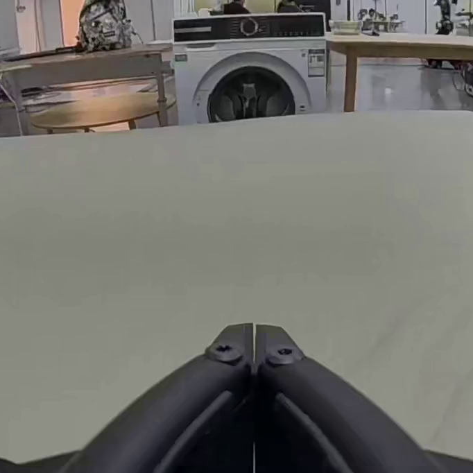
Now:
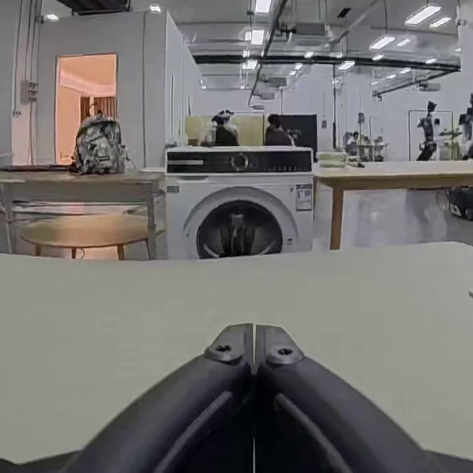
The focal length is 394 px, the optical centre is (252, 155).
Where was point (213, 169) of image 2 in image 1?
[222, 35]
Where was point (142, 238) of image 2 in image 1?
[153, 112]
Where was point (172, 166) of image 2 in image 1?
[179, 35]
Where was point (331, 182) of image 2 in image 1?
[345, 49]
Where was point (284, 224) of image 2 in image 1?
[296, 91]
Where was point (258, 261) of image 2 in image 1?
[269, 133]
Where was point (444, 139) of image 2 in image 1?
[462, 19]
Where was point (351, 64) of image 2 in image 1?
out of view
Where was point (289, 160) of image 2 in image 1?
[301, 25]
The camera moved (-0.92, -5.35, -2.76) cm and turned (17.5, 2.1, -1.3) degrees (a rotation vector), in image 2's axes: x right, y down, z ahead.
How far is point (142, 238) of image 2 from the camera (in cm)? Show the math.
Same point in image 1: (153, 112)
Lens distortion: small
Without the rotation = (153, 112) rotated by (-17.5, -2.1, 1.3) degrees = (136, 231)
Shift in y = 231 - 238 = -7 px, too small to triangulate
Depth: about 172.7 cm
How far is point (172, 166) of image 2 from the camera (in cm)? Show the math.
Same point in image 1: (179, 35)
Lens distortion: too large to triangulate
Depth: about 150.0 cm
